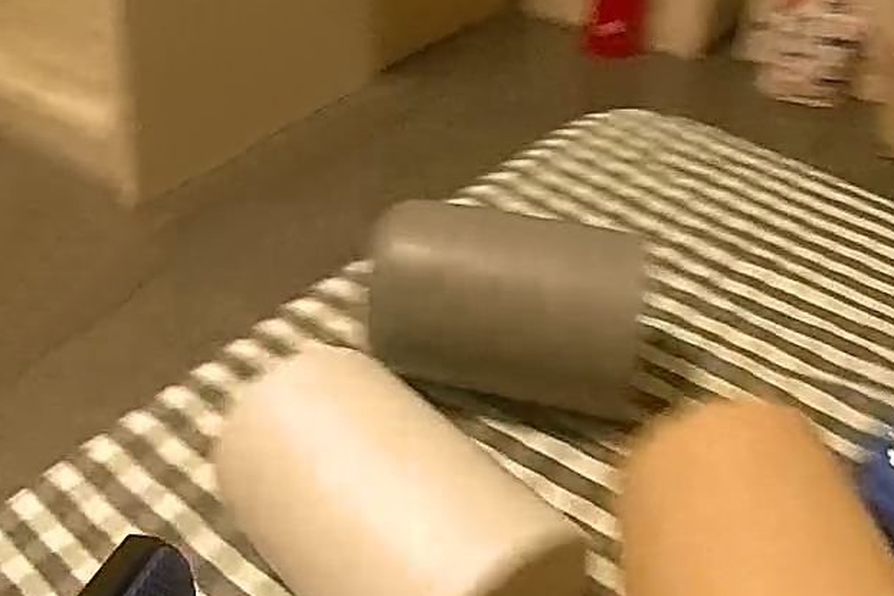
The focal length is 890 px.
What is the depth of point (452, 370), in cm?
32.2
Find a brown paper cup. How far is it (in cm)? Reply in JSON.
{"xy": [749, 534], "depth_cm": 21.0}
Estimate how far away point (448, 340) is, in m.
0.32
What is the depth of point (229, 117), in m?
1.41
